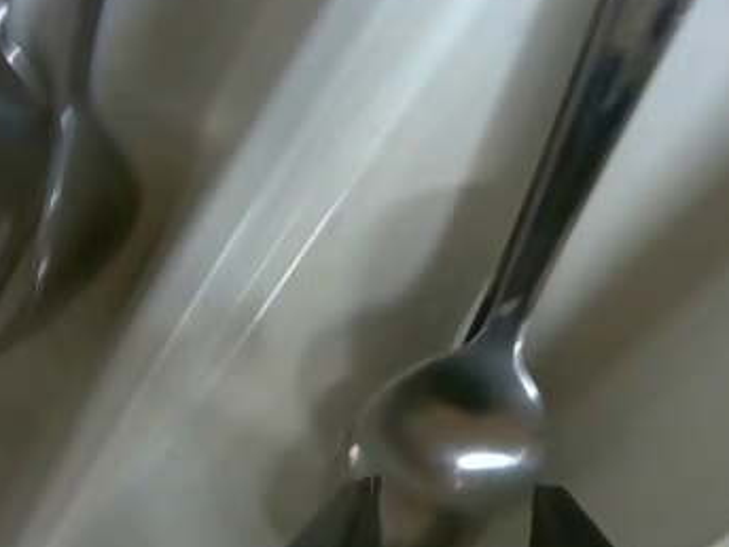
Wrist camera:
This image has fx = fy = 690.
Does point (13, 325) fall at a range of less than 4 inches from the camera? no
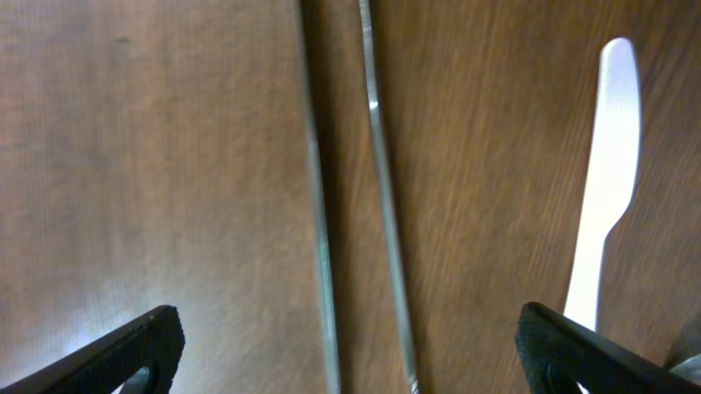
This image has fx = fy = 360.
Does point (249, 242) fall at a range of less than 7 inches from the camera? yes
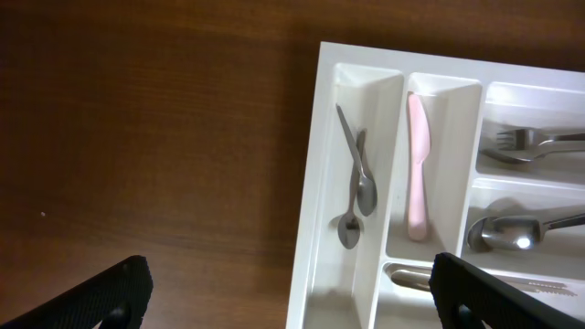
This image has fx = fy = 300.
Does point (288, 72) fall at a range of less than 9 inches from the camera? no
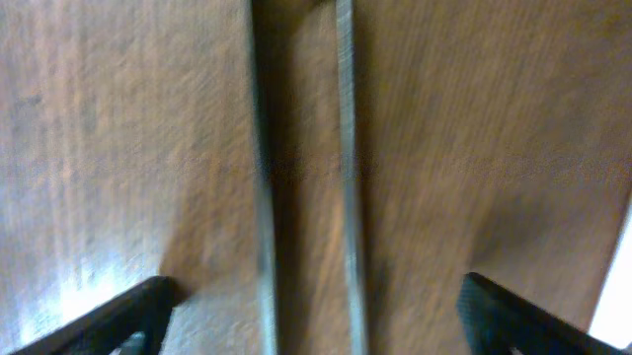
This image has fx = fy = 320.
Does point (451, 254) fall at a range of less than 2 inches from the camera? no
